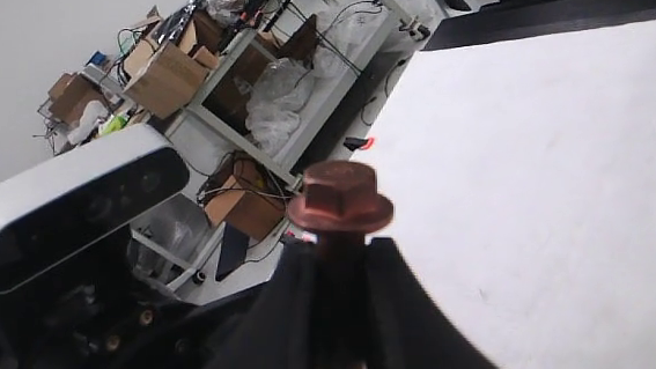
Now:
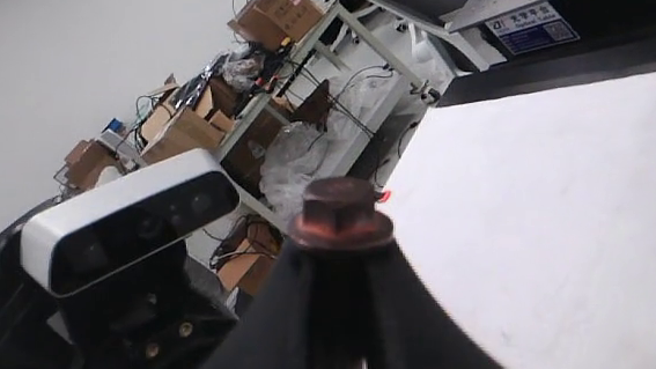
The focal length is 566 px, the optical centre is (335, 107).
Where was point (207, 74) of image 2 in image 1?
[191, 7]
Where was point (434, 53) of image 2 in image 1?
out of view
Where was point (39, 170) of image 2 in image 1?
[23, 103]
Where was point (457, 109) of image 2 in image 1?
[446, 52]
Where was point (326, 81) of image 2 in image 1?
[314, 16]
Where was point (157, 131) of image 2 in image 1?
[140, 66]
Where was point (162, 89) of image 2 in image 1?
[145, 22]
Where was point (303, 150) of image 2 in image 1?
[290, 87]
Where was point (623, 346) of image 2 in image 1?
[603, 311]
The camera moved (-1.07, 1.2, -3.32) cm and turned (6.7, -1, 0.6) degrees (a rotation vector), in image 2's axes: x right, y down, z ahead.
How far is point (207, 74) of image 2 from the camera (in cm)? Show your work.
Same point in image 1: (191, 7)
Lens distortion: small
With the camera's turn undone = (191, 7) rotated by (-6.7, 1, -0.6) degrees = (203, 76)
Parallax in x = 203 - 207 = -4 px, too small to triangulate
Estimated depth: about 227.3 cm
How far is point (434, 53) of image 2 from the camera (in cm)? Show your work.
Same point in image 1: out of view, so can't triangulate
Estimated depth: about 146.6 cm
